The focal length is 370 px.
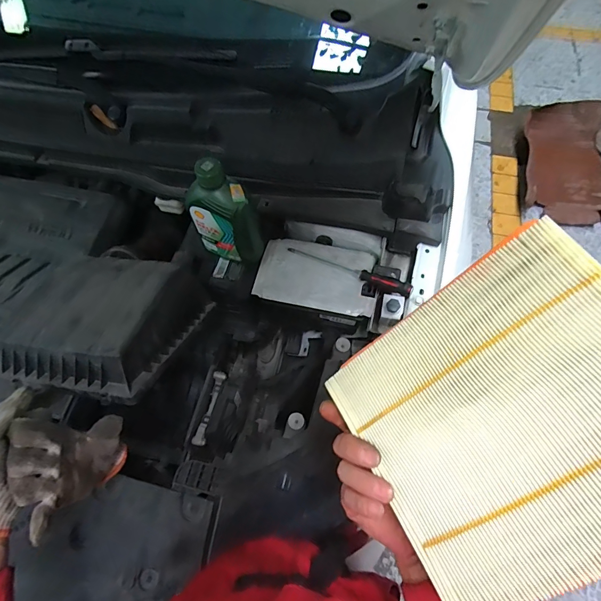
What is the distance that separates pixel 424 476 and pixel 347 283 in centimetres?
43.0

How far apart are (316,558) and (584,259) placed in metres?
0.445

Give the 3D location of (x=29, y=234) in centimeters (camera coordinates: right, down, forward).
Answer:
(-54.1, -13.1, 74.6)

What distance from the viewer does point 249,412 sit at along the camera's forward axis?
2.889ft

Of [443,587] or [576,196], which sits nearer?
[443,587]

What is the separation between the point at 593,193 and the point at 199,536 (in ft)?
8.685

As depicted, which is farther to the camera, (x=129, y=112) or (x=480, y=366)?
(x=129, y=112)

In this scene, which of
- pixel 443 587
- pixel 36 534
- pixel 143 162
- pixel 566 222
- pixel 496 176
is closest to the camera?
pixel 443 587

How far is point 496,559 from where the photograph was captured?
267 millimetres

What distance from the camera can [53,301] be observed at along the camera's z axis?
54.4cm

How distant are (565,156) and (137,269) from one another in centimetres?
253.9

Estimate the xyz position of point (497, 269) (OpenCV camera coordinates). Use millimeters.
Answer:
(157, -25, 297)

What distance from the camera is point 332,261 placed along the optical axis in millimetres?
720

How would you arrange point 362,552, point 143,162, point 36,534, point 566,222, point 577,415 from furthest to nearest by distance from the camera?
point 566,222 → point 143,162 → point 362,552 → point 36,534 → point 577,415

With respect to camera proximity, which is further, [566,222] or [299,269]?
[566,222]

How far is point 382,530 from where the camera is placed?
355 millimetres

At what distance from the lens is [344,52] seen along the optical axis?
5.402ft

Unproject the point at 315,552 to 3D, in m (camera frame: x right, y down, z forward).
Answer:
(0.019, 0.321, 0.477)

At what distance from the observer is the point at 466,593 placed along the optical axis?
0.275 m

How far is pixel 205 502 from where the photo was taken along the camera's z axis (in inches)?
22.94

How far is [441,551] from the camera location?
28.7 centimetres

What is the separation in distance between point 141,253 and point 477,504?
0.711 metres

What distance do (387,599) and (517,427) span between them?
0.327m
